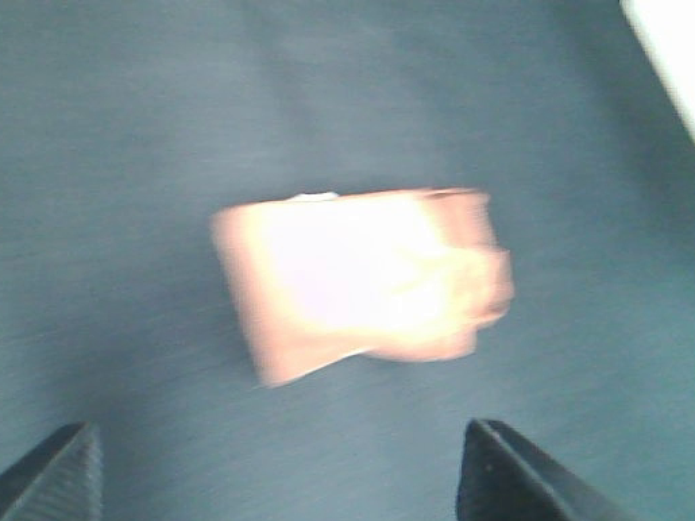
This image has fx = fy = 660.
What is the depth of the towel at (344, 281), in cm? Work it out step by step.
True size ≈ 20.5 cm
Edges: (233, 299), (507, 256)
Apparent size = √((507 - 233)² + (299 - 256)²) = 277 px
Depth = focal length · true size / apparent size = 660 · 20.5 / 277 = 48.8 cm
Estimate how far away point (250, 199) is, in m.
0.455
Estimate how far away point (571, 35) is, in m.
0.538
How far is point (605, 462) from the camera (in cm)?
47.0
